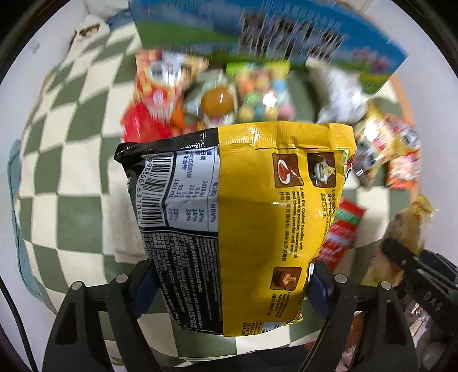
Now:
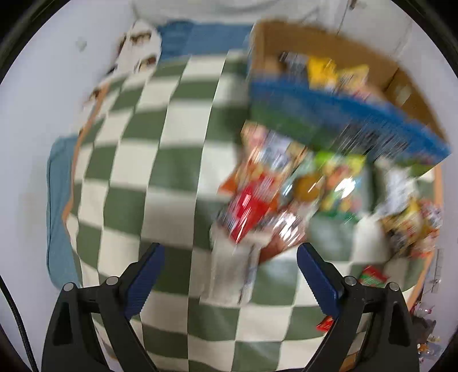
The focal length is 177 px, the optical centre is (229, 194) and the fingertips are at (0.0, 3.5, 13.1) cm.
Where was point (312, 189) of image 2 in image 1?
[222, 99]
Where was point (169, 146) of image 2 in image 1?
[85, 100]
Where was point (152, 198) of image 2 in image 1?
[68, 150]
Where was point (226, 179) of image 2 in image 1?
[126, 110]
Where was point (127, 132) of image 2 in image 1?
[56, 102]
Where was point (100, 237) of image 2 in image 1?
[32, 206]
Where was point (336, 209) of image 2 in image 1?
[262, 117]
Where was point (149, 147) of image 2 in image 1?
[70, 107]
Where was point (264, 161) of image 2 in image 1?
[150, 75]
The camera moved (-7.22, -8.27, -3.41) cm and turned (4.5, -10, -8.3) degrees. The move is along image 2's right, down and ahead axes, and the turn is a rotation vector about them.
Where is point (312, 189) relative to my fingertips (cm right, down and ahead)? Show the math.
In image 1: (222, 99)
Lens distortion: too large to triangulate
Estimated depth ≈ 21.1 cm
Right of the camera ≈ 10.8 cm
Down from the camera ≈ -0.7 cm
From the fingertips = (right, down, depth) − fingertips = (10.8, -0.7, 21.1) − (0.0, 3.5, 13.1) = (10.8, -4.2, 8.0) cm
Between the fingers? no
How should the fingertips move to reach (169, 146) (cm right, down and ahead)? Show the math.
In image 1: (85, 100)
Lens distortion: too large to triangulate
Estimated depth ≈ 24.9 cm
Right of the camera ≈ -8.9 cm
Down from the camera ≈ -7.1 cm
From the fingertips = (right, down, depth) − fingertips = (-8.9, -7.1, 24.9) − (0.0, 3.5, 13.1) = (-8.9, -10.6, 11.8) cm
Between the fingers? no
